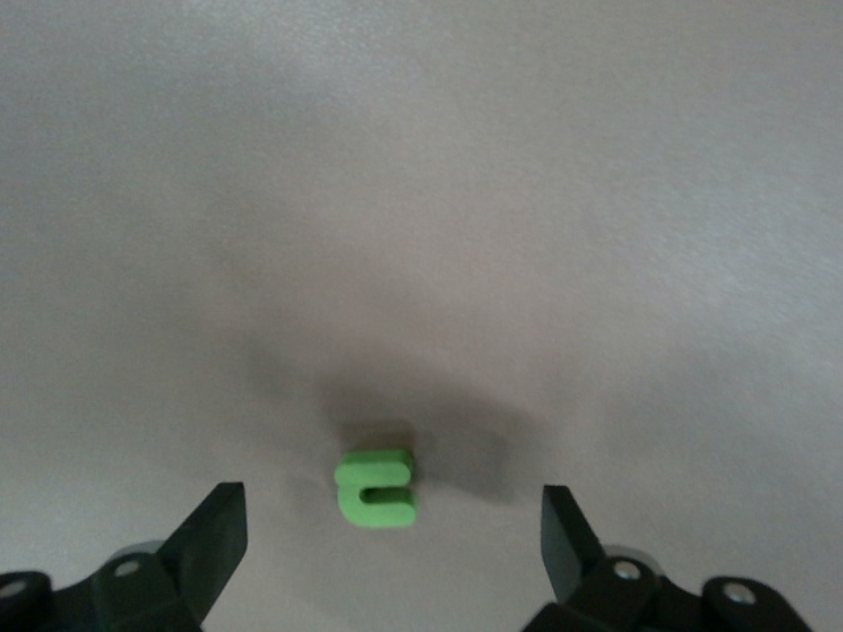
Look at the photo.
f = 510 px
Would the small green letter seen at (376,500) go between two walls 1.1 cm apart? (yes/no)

No.

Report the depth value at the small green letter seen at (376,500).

Somewhere near 164 mm.

